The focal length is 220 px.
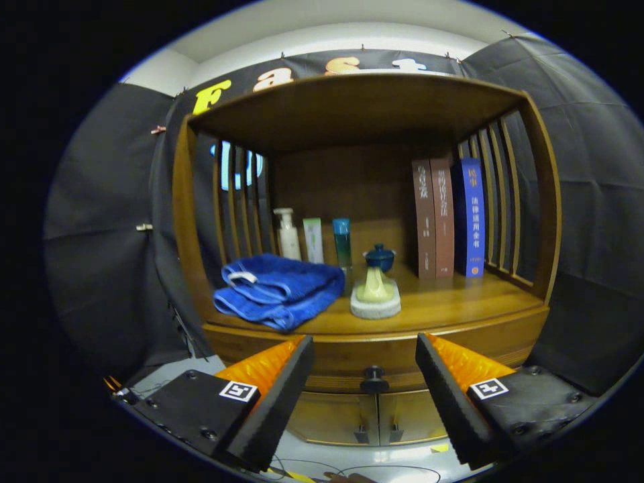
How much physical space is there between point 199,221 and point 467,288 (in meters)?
1.15

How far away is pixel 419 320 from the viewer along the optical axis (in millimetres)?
244

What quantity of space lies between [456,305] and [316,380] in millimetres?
236

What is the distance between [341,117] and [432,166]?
20.4 cm

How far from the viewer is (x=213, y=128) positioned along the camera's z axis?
314mm

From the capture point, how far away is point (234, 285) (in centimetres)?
33.4

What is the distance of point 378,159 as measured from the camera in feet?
1.73

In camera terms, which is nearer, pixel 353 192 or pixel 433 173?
pixel 433 173

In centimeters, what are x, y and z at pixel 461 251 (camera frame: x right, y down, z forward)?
(27.4, 2.0, 37.1)

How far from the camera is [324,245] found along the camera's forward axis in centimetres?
60.2

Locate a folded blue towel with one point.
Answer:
(279, 288)

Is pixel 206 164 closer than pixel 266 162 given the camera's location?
No

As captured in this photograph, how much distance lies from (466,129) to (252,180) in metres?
0.51

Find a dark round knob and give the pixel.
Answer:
(373, 380)

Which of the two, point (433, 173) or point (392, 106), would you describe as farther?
point (433, 173)

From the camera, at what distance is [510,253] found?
0.921ft

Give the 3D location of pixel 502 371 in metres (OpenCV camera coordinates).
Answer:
(0.078, 0.069, 0.056)

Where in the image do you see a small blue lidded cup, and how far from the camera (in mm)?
[380, 257], 449 mm

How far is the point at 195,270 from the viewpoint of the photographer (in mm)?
296

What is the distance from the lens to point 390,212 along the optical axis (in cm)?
54.6
